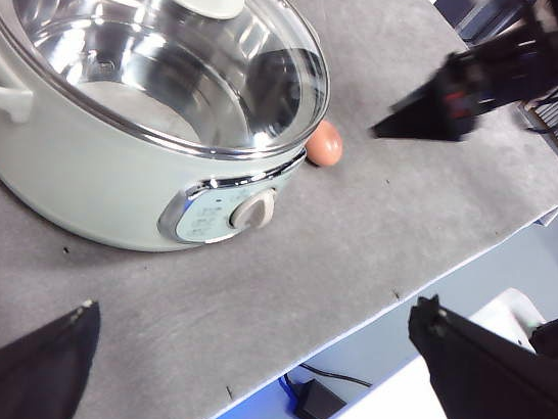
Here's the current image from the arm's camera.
fingertips → the lid near (233, 85) - 31.3 centimeters
measured fingertip distance to the brown egg near (324, 146) - 41.2 centimeters
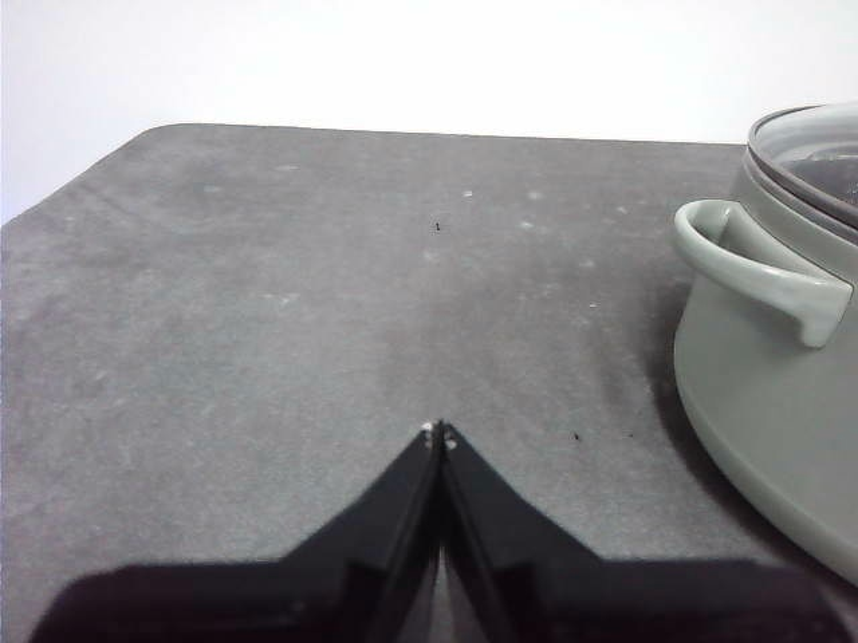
fingertips → the pot near (767, 335) - 15.5 centimeters
measured fingertip distance to the lid near (806, 146) - 26.7 centimeters
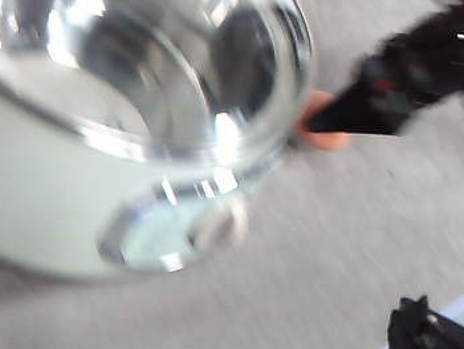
fingertips → the lid near (108, 3) - 31.6 centimeters
measured fingertip distance to the pot near (78, 72) - 34.3 centimeters
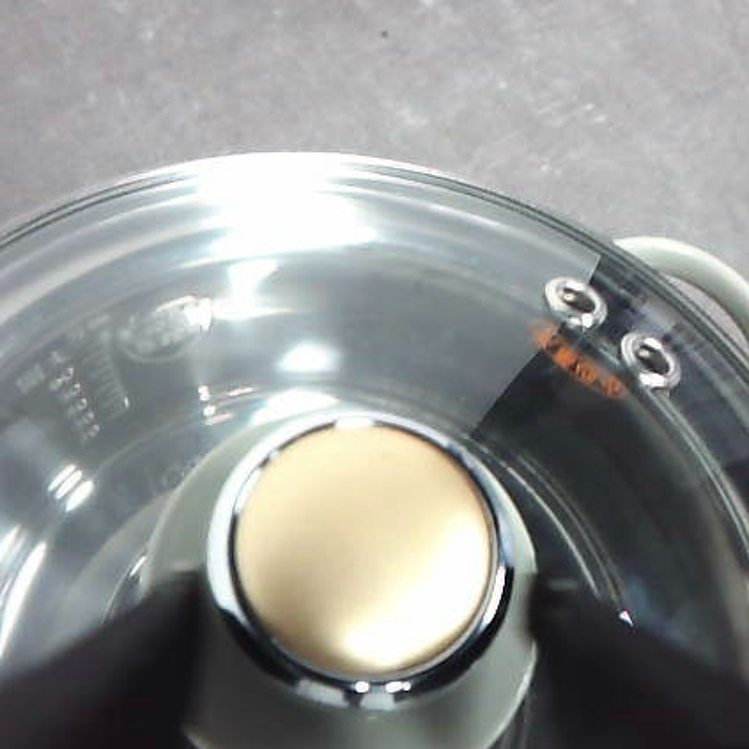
fingertips → the lid near (569, 425) - 10.1 centimeters
